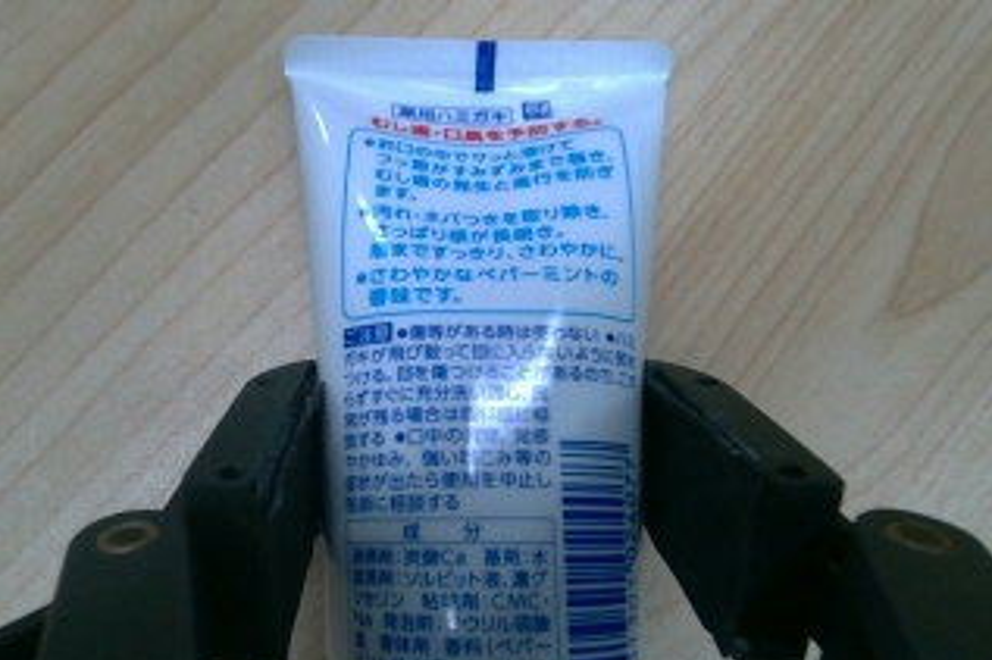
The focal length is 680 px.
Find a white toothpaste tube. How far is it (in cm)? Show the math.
Location: (477, 389)
Endpoints: (323, 392), (639, 392)
Size in the image = 639 − 323 = 316 px
True size ≈ 3.7 cm
Distance = focal length × true size / size in the image = 680 × 3.7 / 316 = 8.0 cm
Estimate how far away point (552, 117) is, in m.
0.097
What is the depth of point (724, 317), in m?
0.115
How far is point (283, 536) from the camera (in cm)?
7.3
